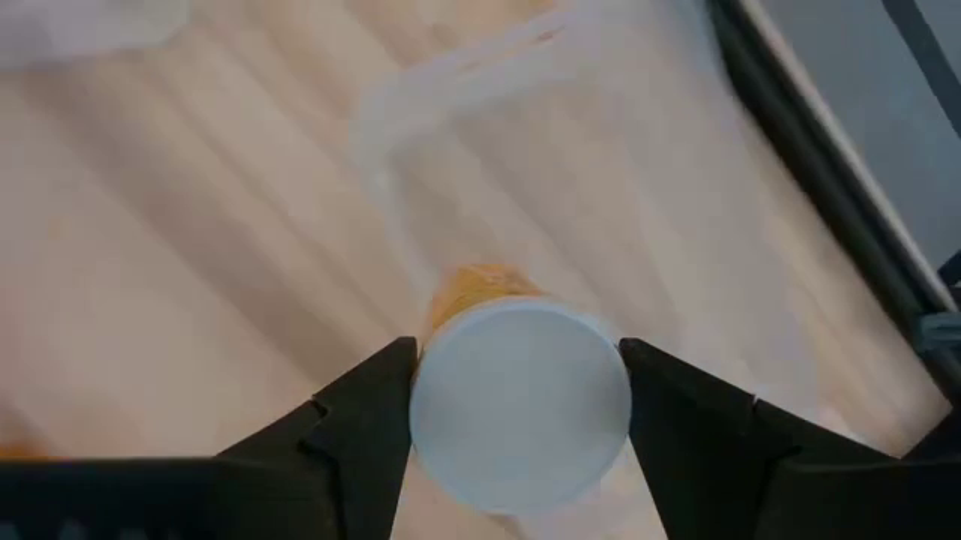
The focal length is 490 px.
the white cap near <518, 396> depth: 9.4 cm.
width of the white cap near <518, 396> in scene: 4.5 cm.
